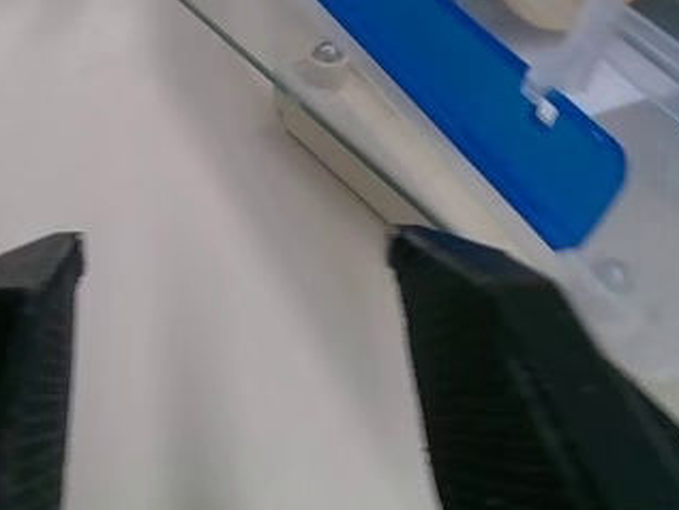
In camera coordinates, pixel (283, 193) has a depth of 248 mm.
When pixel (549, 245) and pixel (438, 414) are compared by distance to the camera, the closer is pixel (438, 414).
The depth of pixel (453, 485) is 84 mm.
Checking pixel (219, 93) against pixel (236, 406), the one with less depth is pixel (236, 406).
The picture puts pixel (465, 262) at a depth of 86 mm.
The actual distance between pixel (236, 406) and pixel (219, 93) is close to 118 mm.
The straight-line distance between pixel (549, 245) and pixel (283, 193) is 90 mm.
